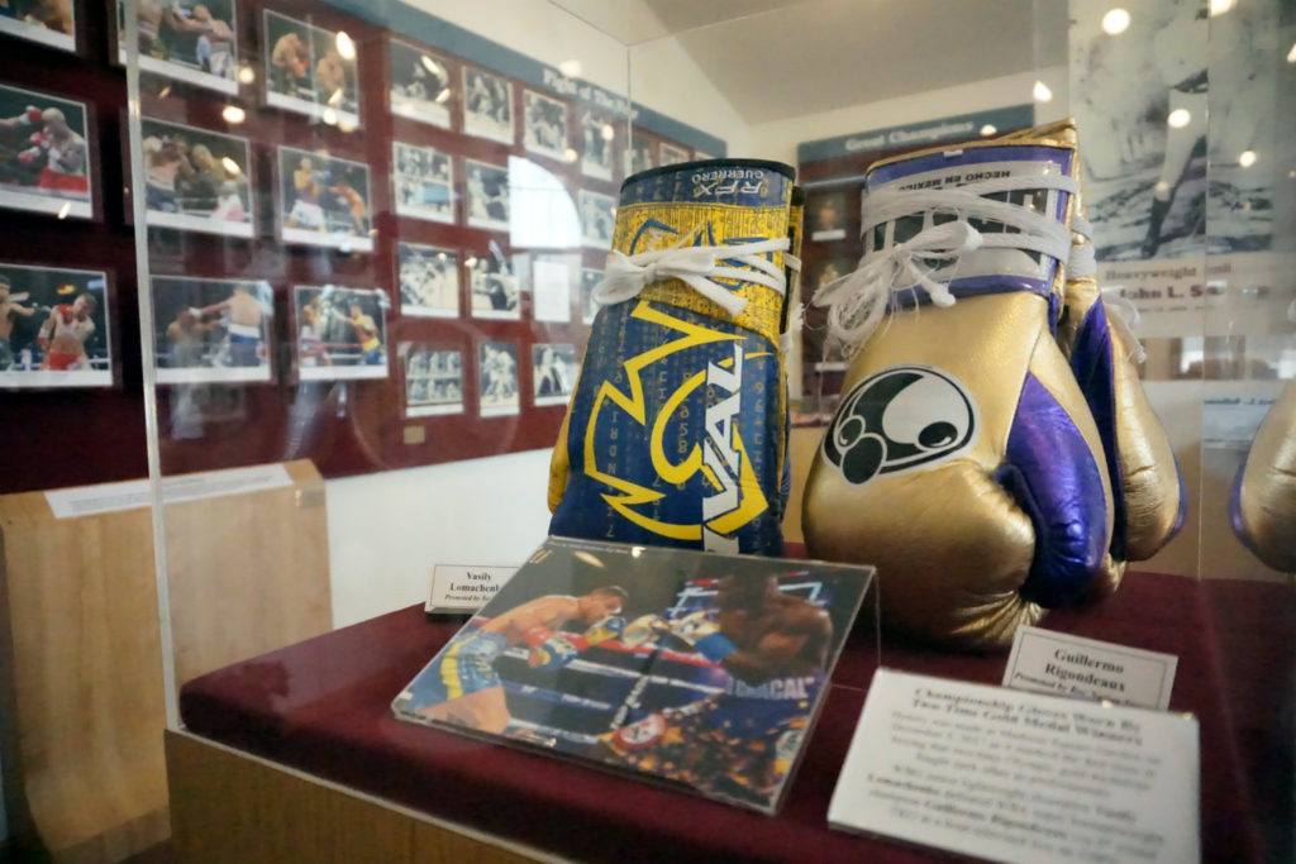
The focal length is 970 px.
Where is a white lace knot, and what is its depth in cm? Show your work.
Pixel: (692, 271)
Endpoints: (594, 289), (780, 268)
Size in the image = sqrt((780 - 594)^2 + (289 - 268)^2) = 187 px
Actual size: about 12.2 cm
Distance from the camera = focal length * actual size / size in the image = 970 * 12.2 / 187 = 63.3 cm
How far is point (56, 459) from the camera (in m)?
0.904
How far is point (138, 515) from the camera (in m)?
0.904
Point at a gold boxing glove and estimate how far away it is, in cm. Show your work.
Pixel: (962, 399)
Endpoints: (962, 147), (962, 644)
Size in the image = 644 - 147 = 497 px
Actual size: about 27.5 cm
Distance from the camera = focal length * actual size / size in the image = 970 * 27.5 / 497 = 53.7 cm
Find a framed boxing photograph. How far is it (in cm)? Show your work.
Pixel: (648, 663)
Endpoints: (403, 687), (839, 655)
Size in the image = sqrt((839 - 403)^2 + (687 - 655)^2) = 437 px
Actual size: about 21.0 cm
Distance from the camera = focal length * actual size / size in the image = 970 * 21.0 / 437 = 46.6 cm
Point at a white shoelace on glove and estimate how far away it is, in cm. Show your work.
Pixel: (934, 249)
Endpoints: (820, 306), (1072, 178)
Size in the image = sqrt((1072 - 820)^2 + (306 - 178)^2) = 283 px
Actual size: about 16.8 cm
Distance from the camera = focal length * actual size / size in the image = 970 * 16.8 / 283 = 57.6 cm
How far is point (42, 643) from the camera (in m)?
0.869
